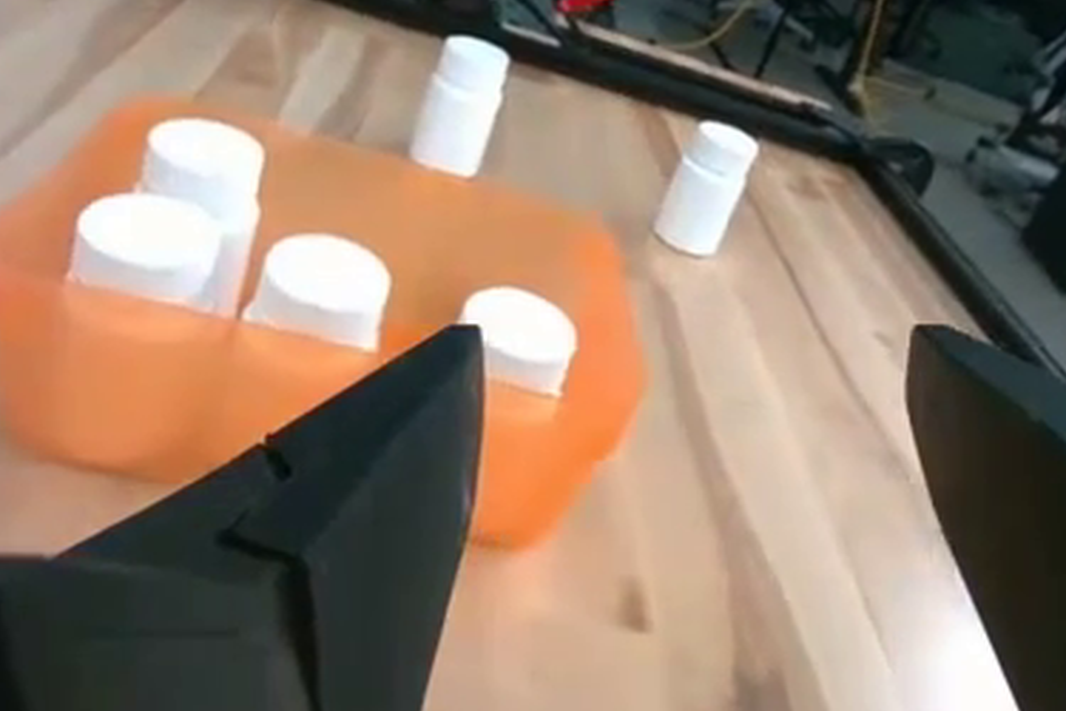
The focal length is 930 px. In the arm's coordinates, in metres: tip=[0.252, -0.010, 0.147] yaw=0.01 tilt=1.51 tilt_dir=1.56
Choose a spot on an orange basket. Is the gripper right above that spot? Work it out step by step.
Orange basket: pixel (66, 379)
Where the gripper would land: below the picture
Gap right in the picture: about -0.126 m
Gap up in the picture: about 0.110 m
Picture right, in the arm's axes = (cos(yaw), sin(yaw)) = (cos(0.01), sin(0.01)) = (1.000, 0.010)
Picture up, in the arm's axes = (-sin(yaw), cos(yaw)) = (-0.010, 1.000)
Move = gap right * picture right + gap up * picture up = -0.126 * (1.000, 0.010) + 0.110 * (-0.010, 1.000) = (-0.127, 0.109) m
Goal = tip + move = (0.252, -0.010) + (-0.127, 0.109) = (0.125, 0.099) m
Length of the move = sqrt((-0.127)^2 + 0.109^2) = 0.167 m
Lined up (within 0.02 m)? 0.167 >= 0.02, so no
